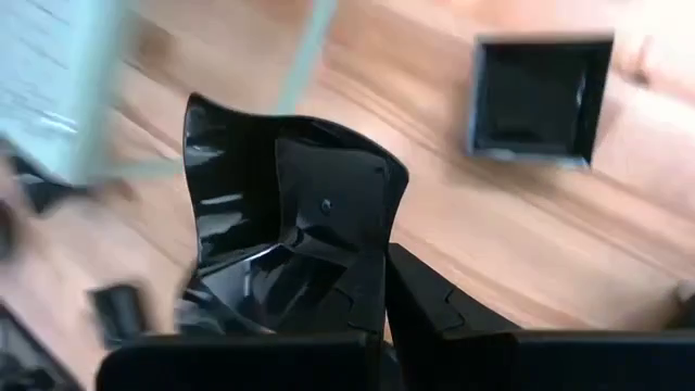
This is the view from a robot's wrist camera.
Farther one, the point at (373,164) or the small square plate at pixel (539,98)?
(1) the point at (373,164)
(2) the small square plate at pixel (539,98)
(2)
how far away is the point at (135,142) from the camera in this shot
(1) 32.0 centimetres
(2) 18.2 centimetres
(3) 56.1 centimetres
(1)
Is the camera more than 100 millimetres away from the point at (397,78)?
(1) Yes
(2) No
(1)
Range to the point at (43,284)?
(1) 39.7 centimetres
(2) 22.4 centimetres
(1)
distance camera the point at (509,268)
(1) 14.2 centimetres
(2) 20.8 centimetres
(2)
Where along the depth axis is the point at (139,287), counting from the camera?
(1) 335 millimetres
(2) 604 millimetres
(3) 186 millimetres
(1)
